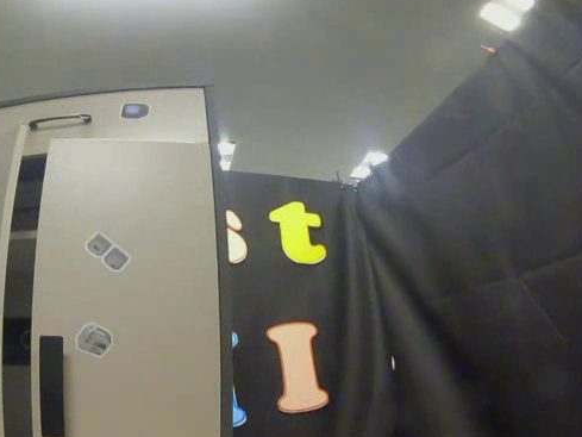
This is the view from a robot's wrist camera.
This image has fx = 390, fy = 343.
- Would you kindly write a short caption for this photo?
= Pale cabinet beside colorful letters on black fabric
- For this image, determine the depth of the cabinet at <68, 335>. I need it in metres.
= 0.346
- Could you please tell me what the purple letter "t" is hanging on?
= The "t" is yellow-green, on black fabric.
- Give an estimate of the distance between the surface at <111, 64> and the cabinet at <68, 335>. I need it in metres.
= 2.010
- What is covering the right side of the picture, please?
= A black curtain.
